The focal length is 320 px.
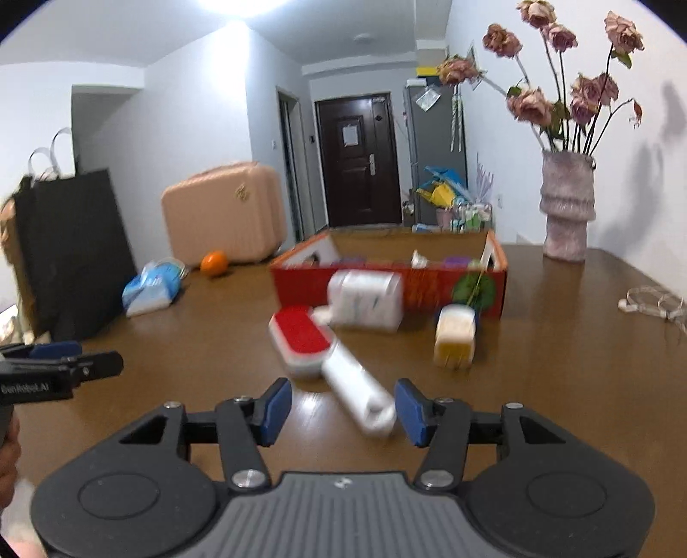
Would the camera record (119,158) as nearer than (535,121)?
No

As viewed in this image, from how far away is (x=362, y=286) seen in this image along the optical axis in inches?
14.85

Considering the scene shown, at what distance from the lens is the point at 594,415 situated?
0.684 ft

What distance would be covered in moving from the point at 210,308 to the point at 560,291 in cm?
60.5

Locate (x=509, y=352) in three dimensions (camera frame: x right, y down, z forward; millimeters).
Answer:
(184, 50, 321)

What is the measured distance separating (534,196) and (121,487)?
5.230ft

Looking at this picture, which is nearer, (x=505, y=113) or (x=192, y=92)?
(x=505, y=113)

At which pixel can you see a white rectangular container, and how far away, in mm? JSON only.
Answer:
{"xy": [365, 300], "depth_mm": 379}

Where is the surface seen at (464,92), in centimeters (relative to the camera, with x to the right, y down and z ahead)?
(110.5, -197.7, 230.4)

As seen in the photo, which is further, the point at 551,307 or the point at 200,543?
the point at 551,307

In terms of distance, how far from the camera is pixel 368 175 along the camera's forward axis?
467.6 cm

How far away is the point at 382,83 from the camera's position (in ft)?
12.99

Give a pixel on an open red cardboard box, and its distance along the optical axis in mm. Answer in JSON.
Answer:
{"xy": [300, 283], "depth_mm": 456}

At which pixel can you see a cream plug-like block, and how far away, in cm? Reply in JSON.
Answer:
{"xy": [454, 338], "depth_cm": 30.3}

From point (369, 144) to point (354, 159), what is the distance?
12.99 inches

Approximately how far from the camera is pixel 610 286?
1.440 feet

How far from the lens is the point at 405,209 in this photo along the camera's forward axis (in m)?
4.36

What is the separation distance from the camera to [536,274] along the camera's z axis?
1.708 feet

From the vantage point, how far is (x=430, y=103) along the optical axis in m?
2.60

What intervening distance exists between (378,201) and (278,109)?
2.19m
